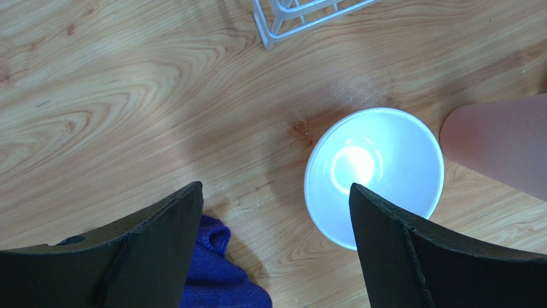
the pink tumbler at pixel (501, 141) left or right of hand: right
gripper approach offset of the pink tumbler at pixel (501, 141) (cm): 6
